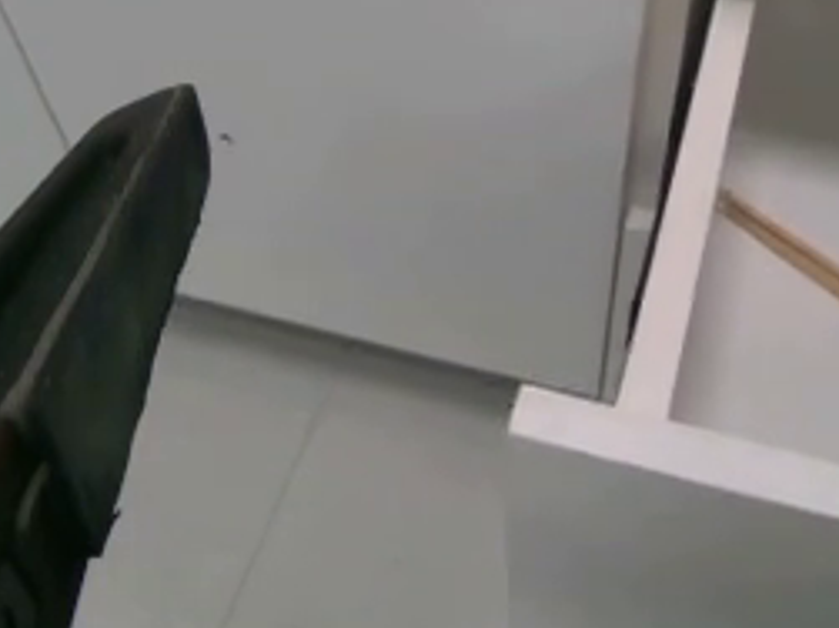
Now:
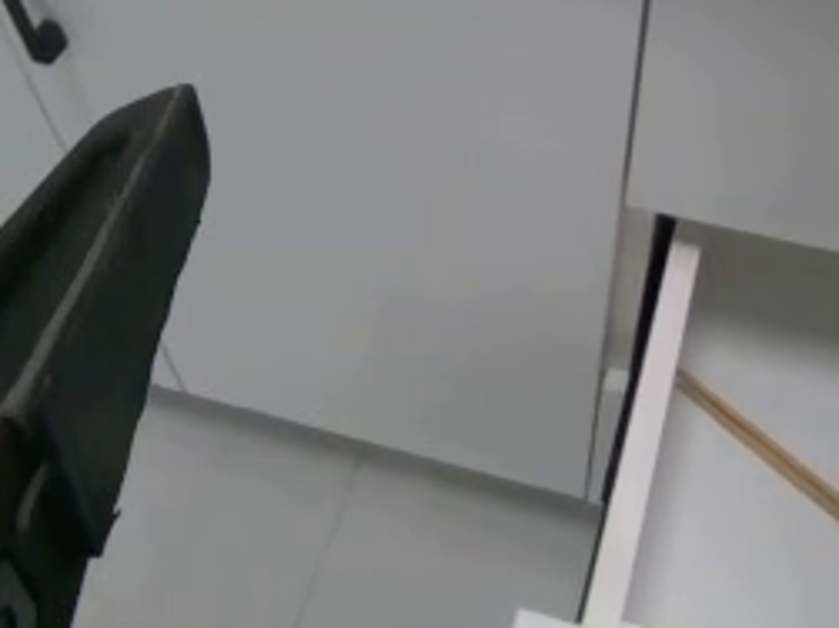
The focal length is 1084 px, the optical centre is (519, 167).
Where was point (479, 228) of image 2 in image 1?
out of view
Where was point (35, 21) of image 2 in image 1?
out of view
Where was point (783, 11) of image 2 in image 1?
out of view
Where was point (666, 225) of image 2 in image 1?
out of view
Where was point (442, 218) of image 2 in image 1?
out of view
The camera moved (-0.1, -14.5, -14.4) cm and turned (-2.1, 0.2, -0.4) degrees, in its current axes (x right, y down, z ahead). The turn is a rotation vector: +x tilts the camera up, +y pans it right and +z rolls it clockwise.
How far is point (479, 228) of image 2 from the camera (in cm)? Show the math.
Match in image 1: out of view, so can't triangulate
Depth by eye ≈ 63.3 cm
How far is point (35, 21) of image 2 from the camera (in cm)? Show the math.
Match in image 1: out of view, so can't triangulate
Depth by eye ≈ 59.5 cm
